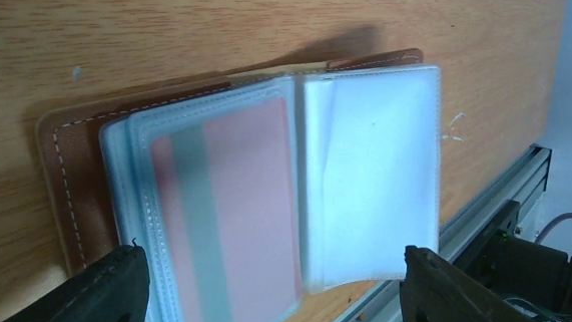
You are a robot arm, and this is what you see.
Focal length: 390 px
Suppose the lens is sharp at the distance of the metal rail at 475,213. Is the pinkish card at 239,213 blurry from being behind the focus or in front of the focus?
in front of the focus
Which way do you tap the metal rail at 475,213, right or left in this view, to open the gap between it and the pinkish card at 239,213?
right
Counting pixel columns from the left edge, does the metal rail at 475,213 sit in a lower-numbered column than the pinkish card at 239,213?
no
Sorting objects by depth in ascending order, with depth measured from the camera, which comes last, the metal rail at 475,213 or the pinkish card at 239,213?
the metal rail
